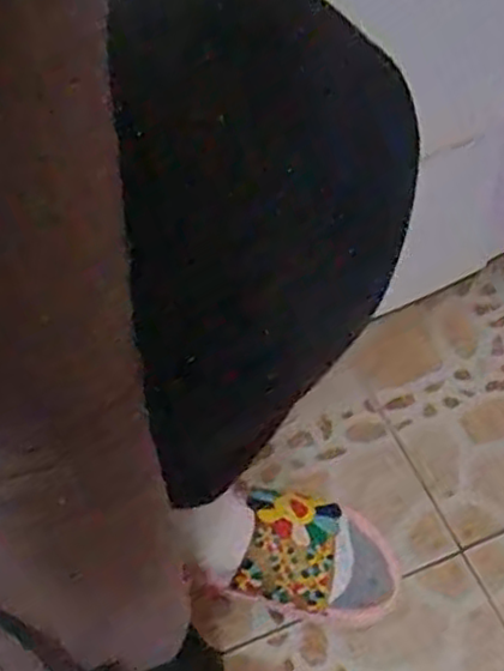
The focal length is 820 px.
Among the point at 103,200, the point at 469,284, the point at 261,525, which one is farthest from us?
the point at 469,284

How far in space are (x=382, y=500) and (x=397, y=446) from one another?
2.27 inches

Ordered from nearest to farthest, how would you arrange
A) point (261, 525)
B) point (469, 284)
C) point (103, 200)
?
point (103, 200)
point (261, 525)
point (469, 284)

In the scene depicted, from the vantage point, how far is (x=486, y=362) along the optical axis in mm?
775

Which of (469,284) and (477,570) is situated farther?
(469,284)

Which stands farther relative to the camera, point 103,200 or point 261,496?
point 261,496

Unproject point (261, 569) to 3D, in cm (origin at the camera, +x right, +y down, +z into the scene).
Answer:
(0.7, 17.9, 61.4)

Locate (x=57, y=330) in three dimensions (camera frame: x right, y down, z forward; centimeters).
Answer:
(-7.3, -0.1, 32.7)

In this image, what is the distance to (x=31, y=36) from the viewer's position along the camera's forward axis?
0.285m

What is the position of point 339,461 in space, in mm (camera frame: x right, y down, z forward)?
(78, 114, 724)

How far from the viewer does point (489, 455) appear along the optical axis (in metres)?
0.711

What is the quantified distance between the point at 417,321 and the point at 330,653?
33.9 cm

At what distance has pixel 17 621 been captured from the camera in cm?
34.5

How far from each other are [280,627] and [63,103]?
47.0 cm

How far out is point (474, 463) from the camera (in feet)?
2.330

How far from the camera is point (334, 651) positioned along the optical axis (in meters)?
0.618

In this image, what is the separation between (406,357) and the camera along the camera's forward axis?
789 millimetres

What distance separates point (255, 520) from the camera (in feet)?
2.055

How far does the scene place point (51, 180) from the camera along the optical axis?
0.305m

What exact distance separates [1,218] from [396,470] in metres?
0.481

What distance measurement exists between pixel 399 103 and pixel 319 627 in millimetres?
436

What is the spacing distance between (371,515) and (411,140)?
420 mm
